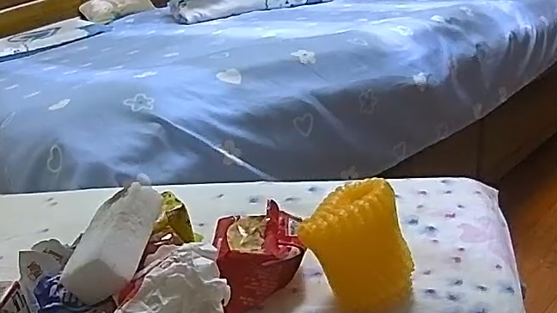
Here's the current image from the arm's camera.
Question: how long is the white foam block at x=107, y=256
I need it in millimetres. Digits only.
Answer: 84

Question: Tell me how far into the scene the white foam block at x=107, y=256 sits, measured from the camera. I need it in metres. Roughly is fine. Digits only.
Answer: 0.31

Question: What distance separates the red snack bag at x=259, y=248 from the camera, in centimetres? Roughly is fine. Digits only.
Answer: 35

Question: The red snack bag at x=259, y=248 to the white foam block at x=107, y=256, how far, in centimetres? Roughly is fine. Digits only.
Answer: 10

